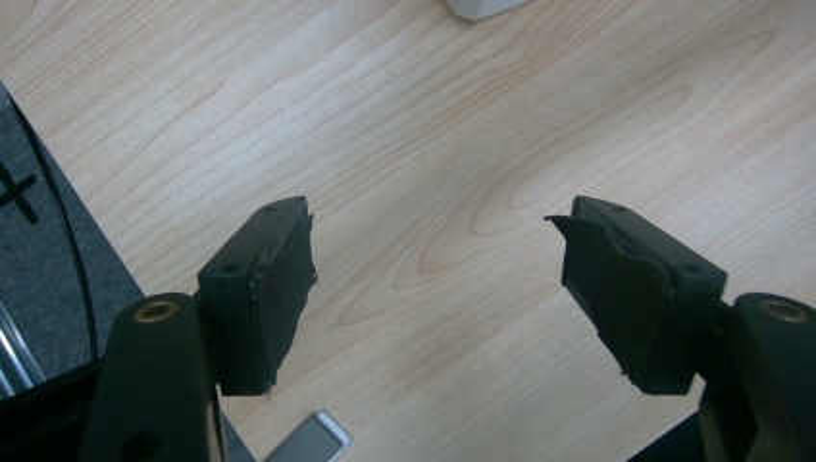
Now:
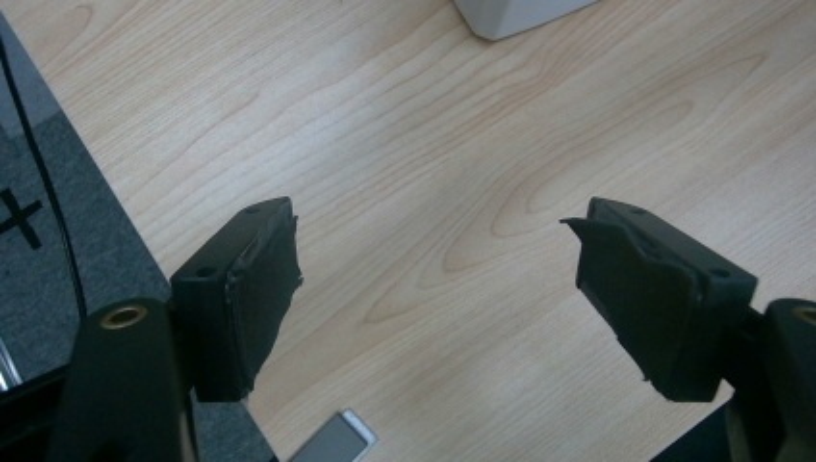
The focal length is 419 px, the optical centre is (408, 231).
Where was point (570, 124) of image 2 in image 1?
[557, 113]
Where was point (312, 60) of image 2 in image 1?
[279, 45]
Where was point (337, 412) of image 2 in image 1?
[312, 414]
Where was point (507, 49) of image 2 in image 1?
[490, 29]
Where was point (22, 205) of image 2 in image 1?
[16, 179]
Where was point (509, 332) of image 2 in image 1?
[487, 333]
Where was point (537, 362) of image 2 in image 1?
[516, 364]
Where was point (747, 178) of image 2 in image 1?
[745, 170]
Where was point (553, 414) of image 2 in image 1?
[530, 416]
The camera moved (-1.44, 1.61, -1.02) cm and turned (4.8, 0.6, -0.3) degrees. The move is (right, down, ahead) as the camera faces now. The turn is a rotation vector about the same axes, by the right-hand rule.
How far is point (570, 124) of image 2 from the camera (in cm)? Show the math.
Same point in image 1: (557, 113)
Lens distortion: small
Without the rotation = (557, 113) rotated by (-4.8, -0.6, 0.3) degrees = (550, 151)
Parallax in y = 151 - 124 = 27 px
Pixels from centre = 151 - 231 = -80 px
Depth = (focal length · move down - pixels from centre · move ahead) / parallax = (419 · 1.61 - (-80) · (-1.02)) / 27 = (674.59 - 81.6) / 27 = 592.99 / 27 = 22.0 cm
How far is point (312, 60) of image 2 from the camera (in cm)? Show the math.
Same point in image 1: (279, 45)
Lens distortion: small
Without the rotation = (279, 45) rotated by (-4.8, -0.6, 0.3) degrees = (279, 84)
Parallax in x = 279 - 312 = -33 px
Pixels from centre = 279 - 408 = -129 px
Depth = (focal length · move right - pixels from centre · move ahead) / parallax = (419 · (-1.44) - (-129) · (-1.02)) / (-33) = (-603.36 - 131.58) / (-33) = -734.94 / (-33) = 22.3 cm
